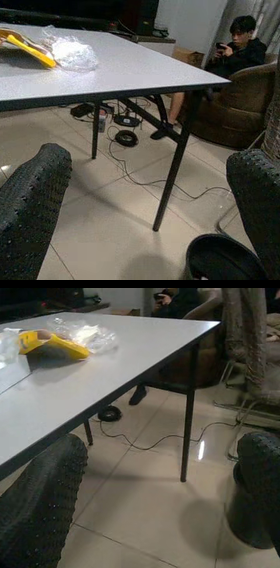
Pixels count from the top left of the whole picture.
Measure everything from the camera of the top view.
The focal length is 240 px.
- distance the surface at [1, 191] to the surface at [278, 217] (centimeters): 8.2
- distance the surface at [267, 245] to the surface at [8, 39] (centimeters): 51.2
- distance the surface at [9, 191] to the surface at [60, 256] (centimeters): 94.2
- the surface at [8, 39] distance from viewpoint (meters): 0.435
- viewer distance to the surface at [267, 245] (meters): 0.077
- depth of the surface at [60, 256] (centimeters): 86.9
